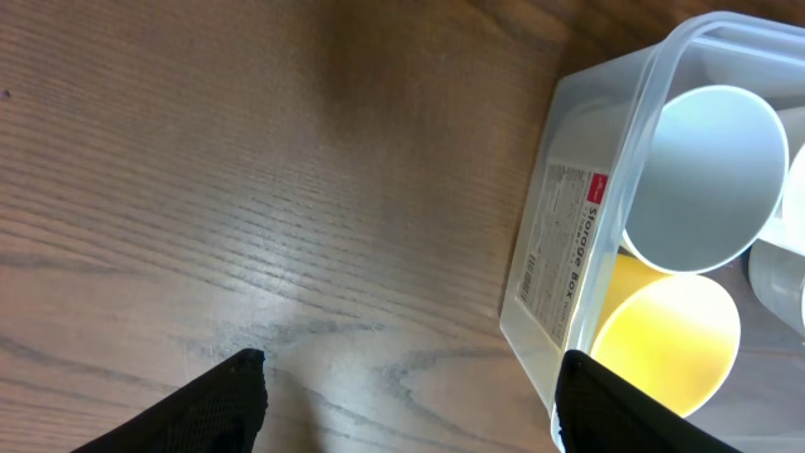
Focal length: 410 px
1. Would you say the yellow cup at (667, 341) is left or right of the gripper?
right
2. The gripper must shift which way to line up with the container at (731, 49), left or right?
right
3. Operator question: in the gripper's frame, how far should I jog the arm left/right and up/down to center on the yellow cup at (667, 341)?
13.1 centimetres right; 6.8 centimetres down
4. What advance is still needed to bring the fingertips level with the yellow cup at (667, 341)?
8.6 centimetres
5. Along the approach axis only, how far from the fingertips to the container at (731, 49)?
9.2 centimetres
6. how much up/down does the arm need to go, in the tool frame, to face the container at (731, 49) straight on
6.5 centimetres up
